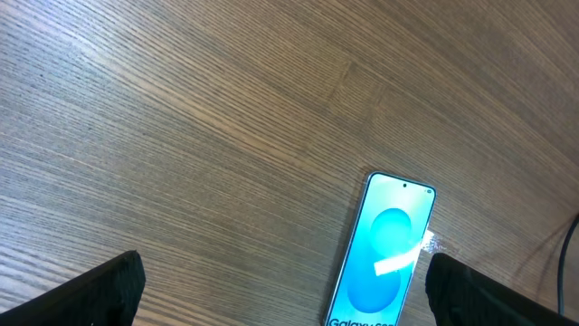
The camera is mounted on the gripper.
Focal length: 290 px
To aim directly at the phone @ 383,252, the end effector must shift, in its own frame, down.
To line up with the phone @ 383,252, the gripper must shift right.
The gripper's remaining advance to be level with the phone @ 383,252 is 4.8 inches.
